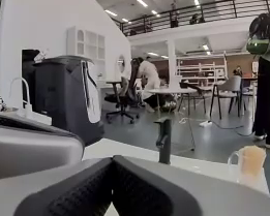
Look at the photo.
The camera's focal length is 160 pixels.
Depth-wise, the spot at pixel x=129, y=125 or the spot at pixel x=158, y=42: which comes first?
the spot at pixel x=129, y=125
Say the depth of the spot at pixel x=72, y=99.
~1.57 m
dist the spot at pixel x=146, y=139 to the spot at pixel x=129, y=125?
~0.61 m
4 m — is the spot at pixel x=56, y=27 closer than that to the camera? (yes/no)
yes
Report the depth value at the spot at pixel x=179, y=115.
~3.19 m
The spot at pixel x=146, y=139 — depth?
~2.09 m
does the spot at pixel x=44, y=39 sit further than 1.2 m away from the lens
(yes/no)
yes
